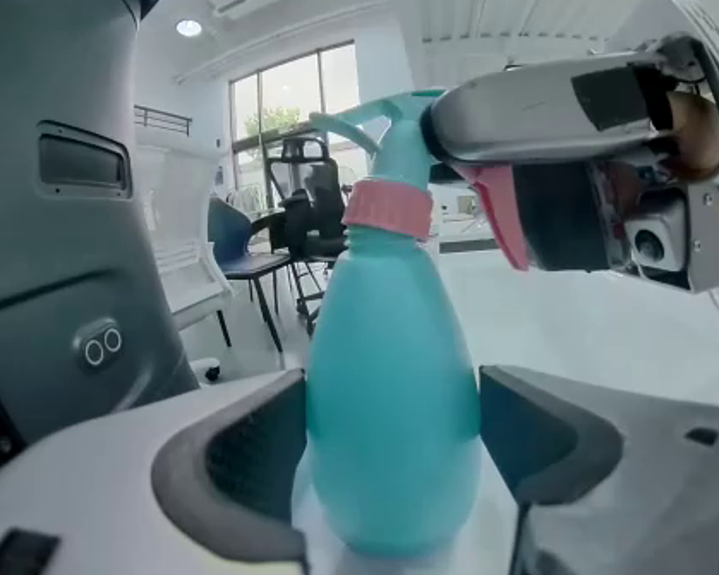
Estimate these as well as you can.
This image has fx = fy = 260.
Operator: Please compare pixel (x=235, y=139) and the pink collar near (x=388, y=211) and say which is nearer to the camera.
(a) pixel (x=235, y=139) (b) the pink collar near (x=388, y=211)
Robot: (b)
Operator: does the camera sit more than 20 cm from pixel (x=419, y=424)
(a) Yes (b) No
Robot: (b)
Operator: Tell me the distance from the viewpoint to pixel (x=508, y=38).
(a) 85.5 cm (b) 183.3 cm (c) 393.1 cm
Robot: (b)
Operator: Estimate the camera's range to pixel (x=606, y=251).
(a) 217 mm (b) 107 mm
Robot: (b)
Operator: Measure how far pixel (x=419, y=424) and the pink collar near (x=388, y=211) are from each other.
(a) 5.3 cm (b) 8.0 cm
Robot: (b)
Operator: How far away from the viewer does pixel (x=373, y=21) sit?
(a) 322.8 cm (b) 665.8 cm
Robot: (a)
